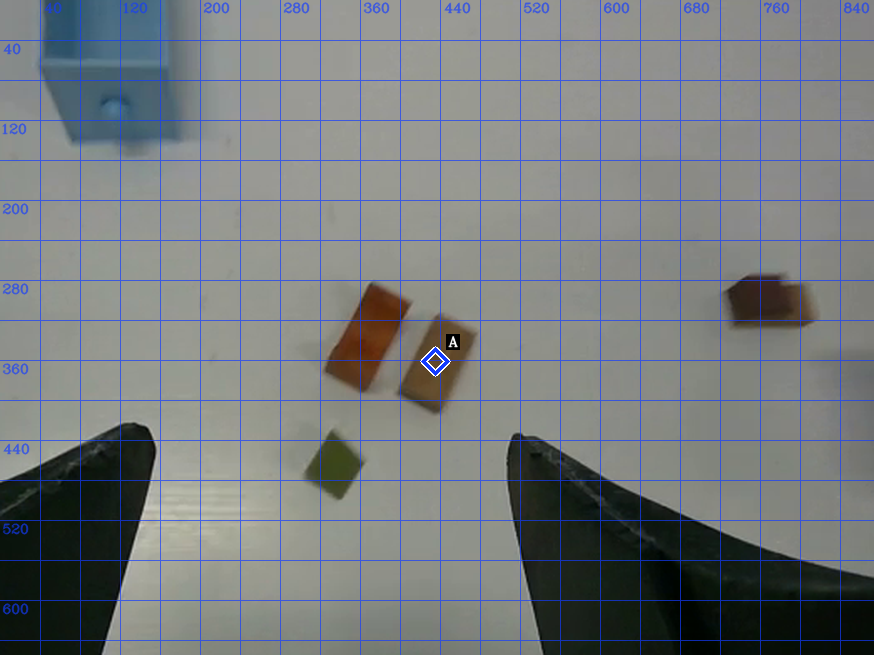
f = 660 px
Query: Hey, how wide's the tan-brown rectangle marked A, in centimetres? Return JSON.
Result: {"answer_cm": 3}
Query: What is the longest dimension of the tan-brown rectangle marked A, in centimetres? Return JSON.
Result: {"answer_cm": 6}
